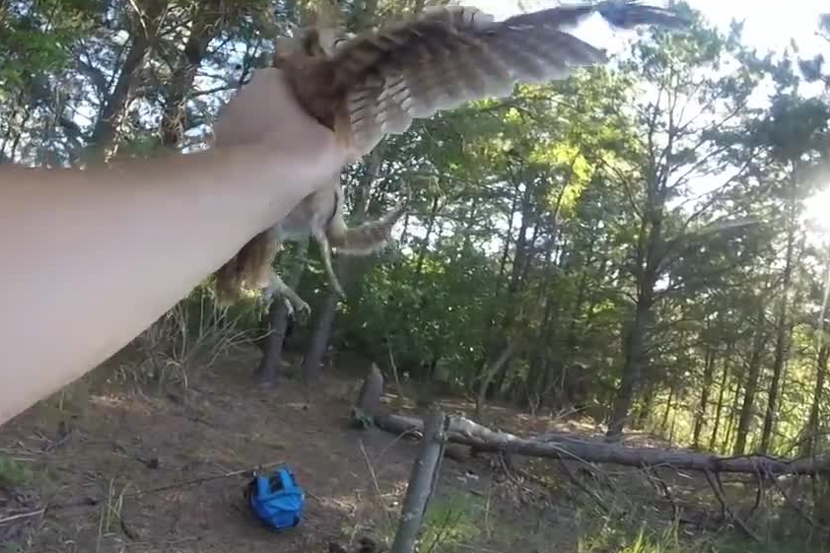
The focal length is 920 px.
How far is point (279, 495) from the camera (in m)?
4.12
